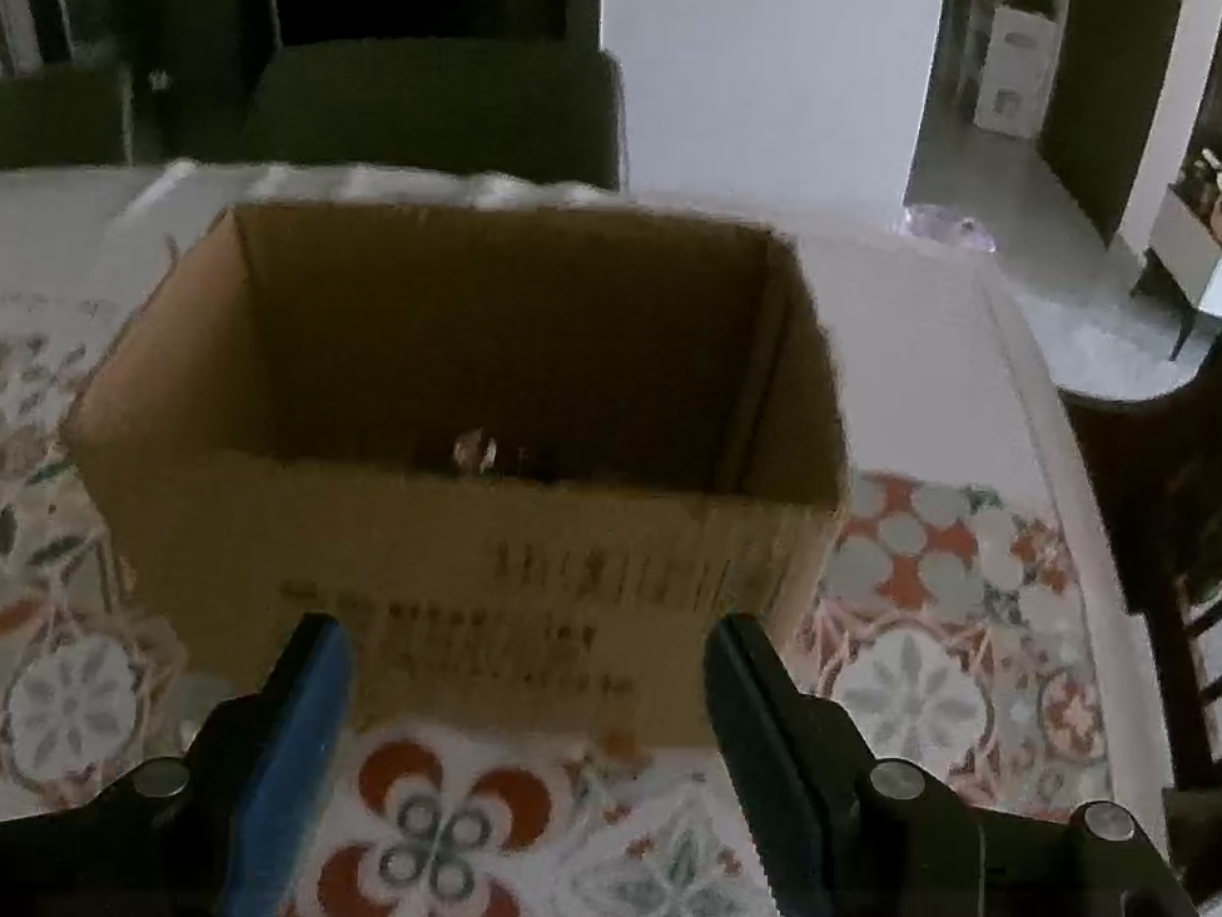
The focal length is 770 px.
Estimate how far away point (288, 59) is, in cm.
67.6
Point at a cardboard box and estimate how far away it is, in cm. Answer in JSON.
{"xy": [269, 425], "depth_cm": 36.0}
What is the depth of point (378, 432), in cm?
38.0
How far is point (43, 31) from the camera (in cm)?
152.2
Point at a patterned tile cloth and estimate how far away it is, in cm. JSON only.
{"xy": [590, 877], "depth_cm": 24.5}
